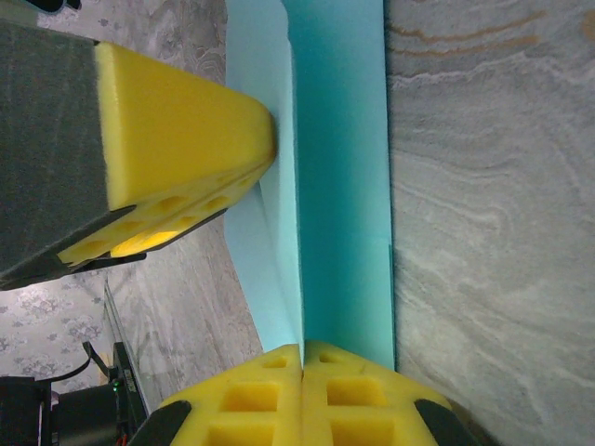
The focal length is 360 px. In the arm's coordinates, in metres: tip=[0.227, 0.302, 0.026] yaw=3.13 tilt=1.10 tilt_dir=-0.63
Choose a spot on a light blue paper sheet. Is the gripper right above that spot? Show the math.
Light blue paper sheet: at (336, 299)
Where the gripper would land: (337, 354)
Gap right in the picture ≈ 0.008 m
Gap up in the picture ≈ 0.015 m
Picture right, in the arm's axes = (cos(yaw), sin(yaw)) = (cos(3.13), sin(3.13)) = (-1.000, 0.012)
Picture up, in the arm's axes = (-sin(yaw), cos(yaw)) = (-0.012, -1.000)
Move = gap right · picture right + gap up · picture up = 0.008 · (-1.000, 0.012) + 0.015 · (-0.012, -1.000) = (-0.008, -0.015) m
Goal = tip + move = (0.227, 0.302) + (-0.008, -0.015) = (0.219, 0.287) m
Distance to move = √((-0.008)² + (-0.015)²) = 0.017 m
Lined up (within 0.02 m)? 0.017 < 0.02, so yes
